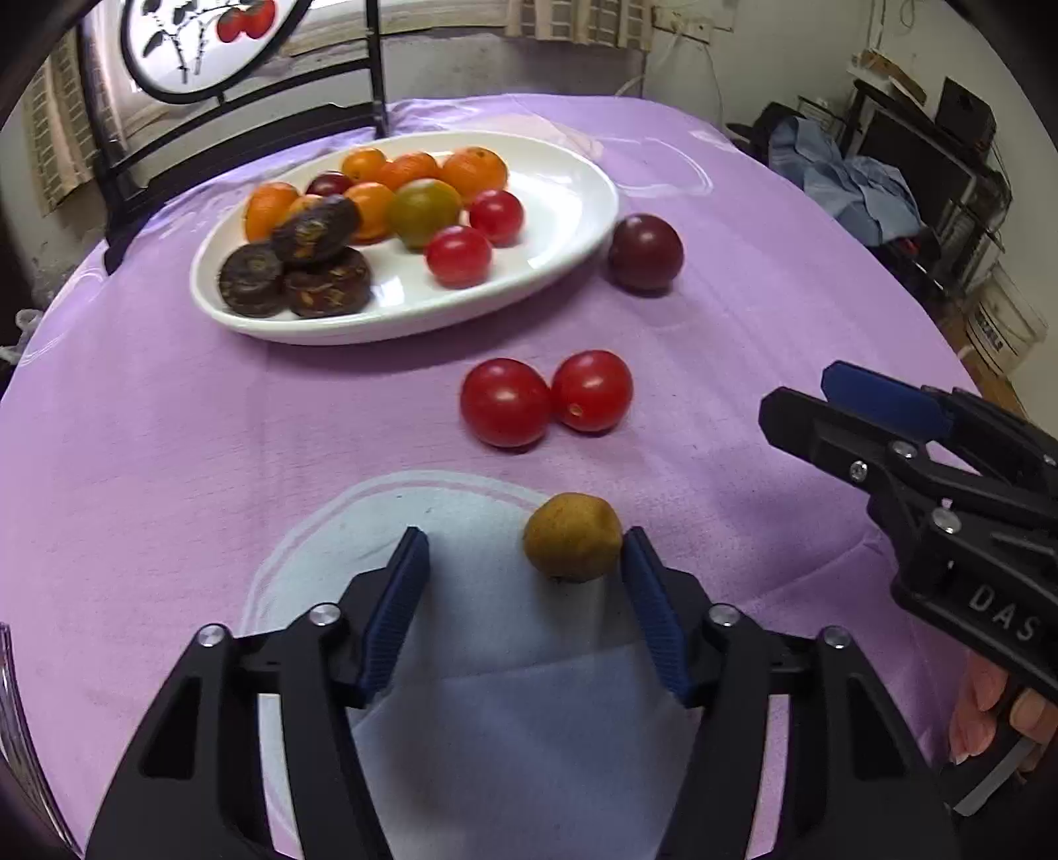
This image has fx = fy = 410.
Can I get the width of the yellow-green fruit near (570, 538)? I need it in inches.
1.1 in wide.
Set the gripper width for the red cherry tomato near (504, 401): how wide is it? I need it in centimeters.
3.0 cm wide.
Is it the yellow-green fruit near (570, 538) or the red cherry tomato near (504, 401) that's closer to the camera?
The yellow-green fruit is closest.
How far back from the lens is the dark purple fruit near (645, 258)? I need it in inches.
Around 7.1 in.
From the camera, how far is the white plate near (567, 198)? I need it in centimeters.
The white plate near (567, 198) sits about 22.9 cm away.
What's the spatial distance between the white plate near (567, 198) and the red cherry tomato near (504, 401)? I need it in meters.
Roughly 0.175 m in a straight line.
